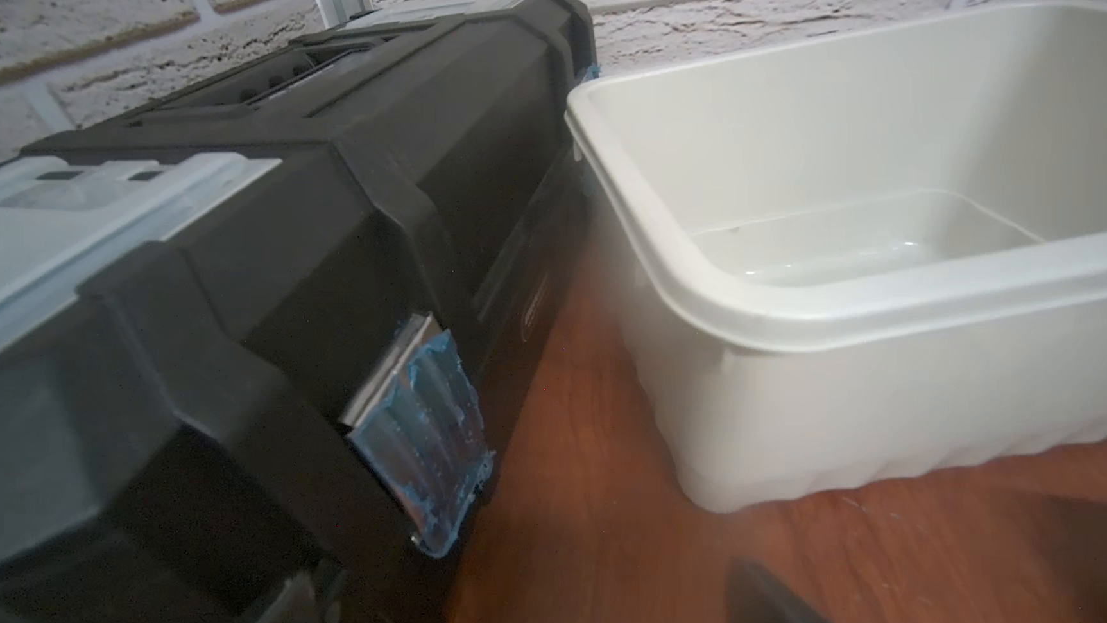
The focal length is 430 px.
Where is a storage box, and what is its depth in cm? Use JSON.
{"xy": [878, 204], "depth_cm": 32.9}
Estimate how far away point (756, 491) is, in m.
0.204
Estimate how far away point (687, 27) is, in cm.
36.8
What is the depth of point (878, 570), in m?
0.193
